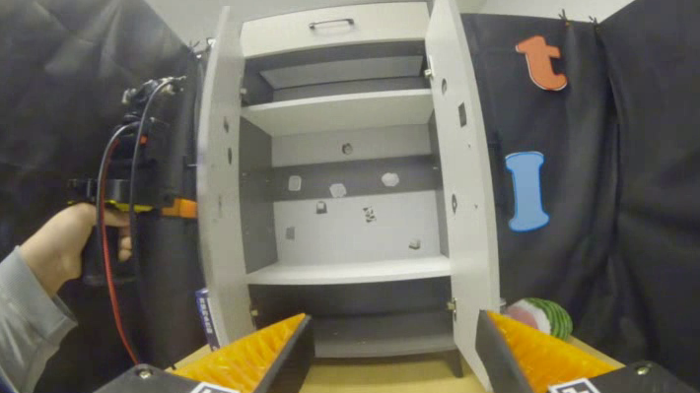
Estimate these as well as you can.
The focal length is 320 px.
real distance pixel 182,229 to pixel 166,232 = 7.9 cm
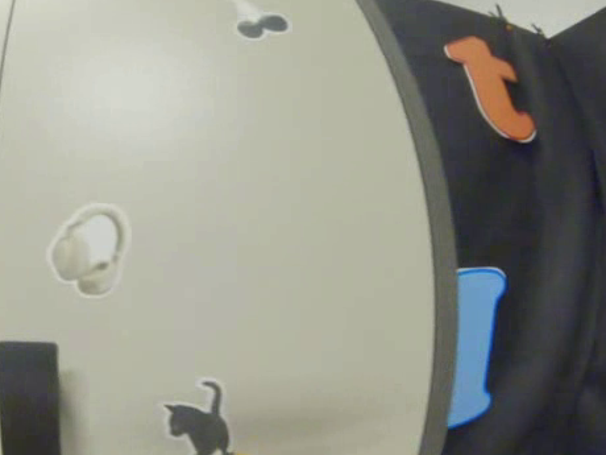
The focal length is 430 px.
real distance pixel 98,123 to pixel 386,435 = 27.0 cm
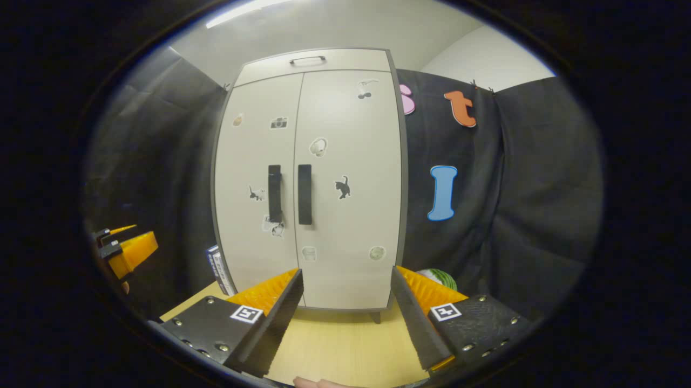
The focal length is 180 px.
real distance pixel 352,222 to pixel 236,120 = 47.4 cm
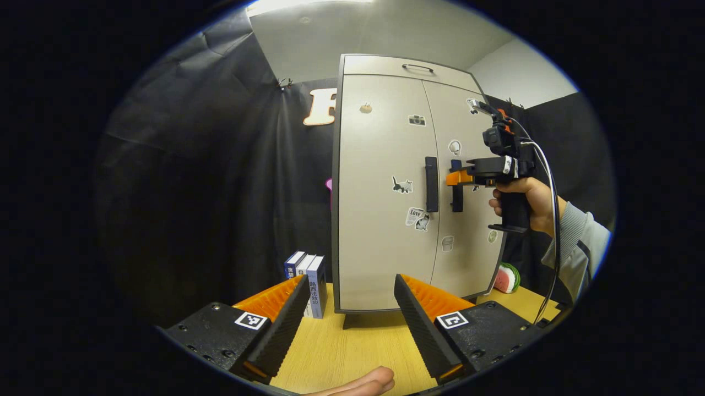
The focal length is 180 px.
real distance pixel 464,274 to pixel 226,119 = 94.9 cm
